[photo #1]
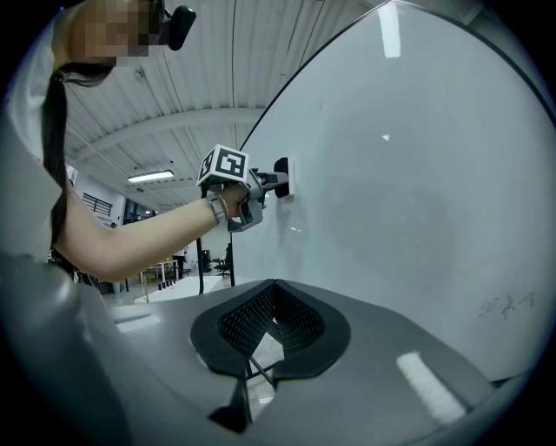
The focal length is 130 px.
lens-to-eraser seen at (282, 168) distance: 13.3 inches
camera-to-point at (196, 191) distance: 122.6 inches
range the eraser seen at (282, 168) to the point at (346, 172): 6.7 inches
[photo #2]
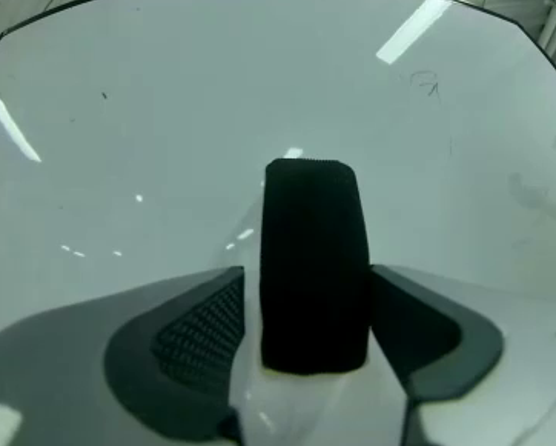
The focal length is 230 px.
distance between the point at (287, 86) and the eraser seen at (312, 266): 5.4 inches
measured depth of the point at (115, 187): 5.5 inches
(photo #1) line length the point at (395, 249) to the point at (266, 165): 17.8 inches
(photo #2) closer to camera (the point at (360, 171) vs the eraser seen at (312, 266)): The eraser seen at (312, 266)
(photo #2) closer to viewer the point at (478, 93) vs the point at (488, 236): The point at (488, 236)
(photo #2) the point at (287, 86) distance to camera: 6.2 inches
